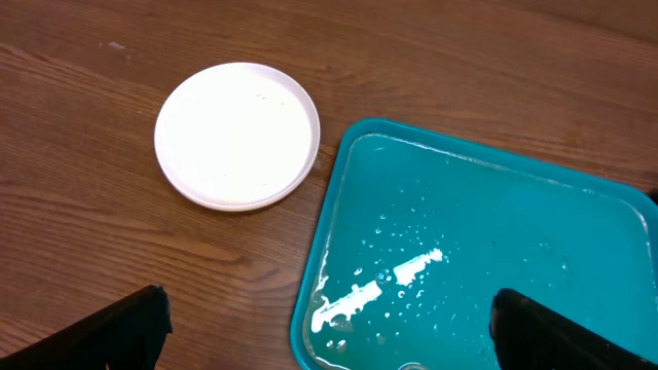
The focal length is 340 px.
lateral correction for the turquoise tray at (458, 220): right
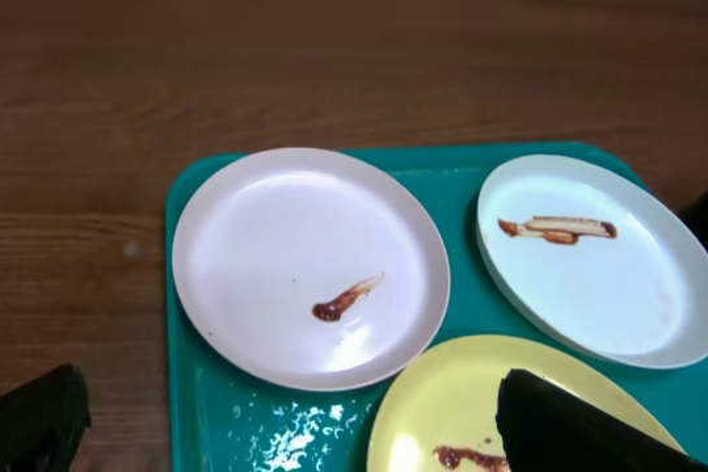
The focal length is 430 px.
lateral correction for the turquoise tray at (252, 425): left
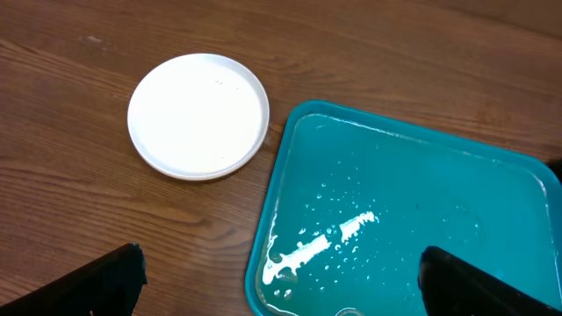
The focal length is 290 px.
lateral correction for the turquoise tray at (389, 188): right
